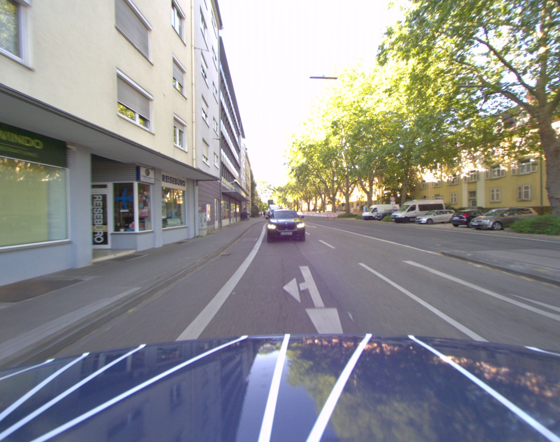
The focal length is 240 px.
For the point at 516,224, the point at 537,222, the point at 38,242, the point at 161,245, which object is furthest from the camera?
the point at 516,224

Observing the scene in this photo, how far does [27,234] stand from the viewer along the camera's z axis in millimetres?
5857

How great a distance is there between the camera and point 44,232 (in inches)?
246

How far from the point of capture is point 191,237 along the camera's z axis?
12.7 m

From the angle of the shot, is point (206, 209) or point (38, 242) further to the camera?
point (206, 209)

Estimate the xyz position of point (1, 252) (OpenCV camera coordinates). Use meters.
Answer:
(-5.95, 0.66, 5.38)

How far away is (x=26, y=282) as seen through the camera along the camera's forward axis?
210 inches

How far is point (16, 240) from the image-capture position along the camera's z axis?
564 cm

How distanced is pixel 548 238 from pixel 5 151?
21558mm

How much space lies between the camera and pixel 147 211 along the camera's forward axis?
9.47 meters

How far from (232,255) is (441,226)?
2120cm

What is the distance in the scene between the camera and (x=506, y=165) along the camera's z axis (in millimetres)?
27888

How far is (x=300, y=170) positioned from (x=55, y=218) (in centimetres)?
4461

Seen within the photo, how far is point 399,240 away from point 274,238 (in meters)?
6.41

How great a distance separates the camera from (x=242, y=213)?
40289mm

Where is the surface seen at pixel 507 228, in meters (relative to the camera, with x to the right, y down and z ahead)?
(15.62, 0.51, 16.03)

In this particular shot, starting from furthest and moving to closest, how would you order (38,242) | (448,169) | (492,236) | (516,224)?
1. (448,169)
2. (516,224)
3. (492,236)
4. (38,242)

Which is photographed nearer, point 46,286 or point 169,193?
point 46,286

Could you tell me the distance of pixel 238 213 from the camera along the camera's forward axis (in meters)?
36.3

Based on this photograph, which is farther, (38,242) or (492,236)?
(492,236)

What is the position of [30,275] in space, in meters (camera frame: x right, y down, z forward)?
(-5.36, 1.17, 5.40)

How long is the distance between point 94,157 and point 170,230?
460 cm

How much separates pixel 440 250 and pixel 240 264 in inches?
294
